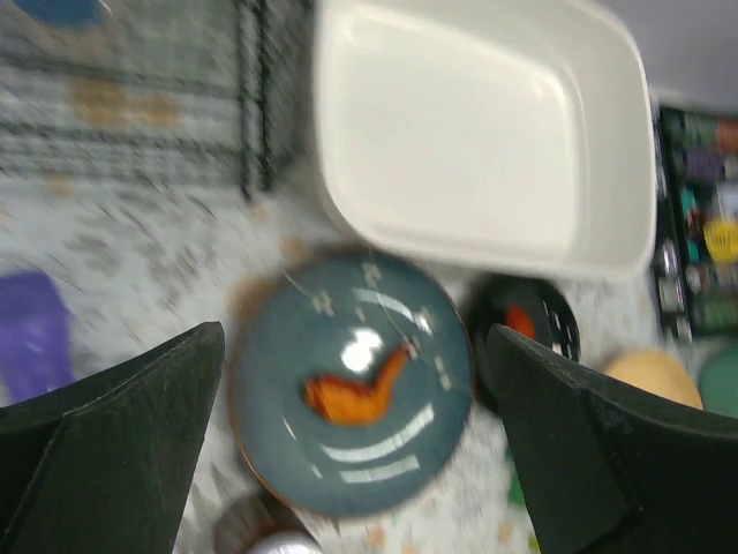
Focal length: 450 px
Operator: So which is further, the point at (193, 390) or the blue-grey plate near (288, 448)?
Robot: the blue-grey plate near (288, 448)
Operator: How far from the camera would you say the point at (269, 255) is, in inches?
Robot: 14.3 in
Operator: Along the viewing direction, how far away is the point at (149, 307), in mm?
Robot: 324 mm
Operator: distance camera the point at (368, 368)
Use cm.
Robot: 37.8 cm
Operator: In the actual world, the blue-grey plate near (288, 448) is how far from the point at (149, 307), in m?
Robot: 0.145 m
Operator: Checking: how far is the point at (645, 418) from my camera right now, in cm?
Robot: 7.3 cm
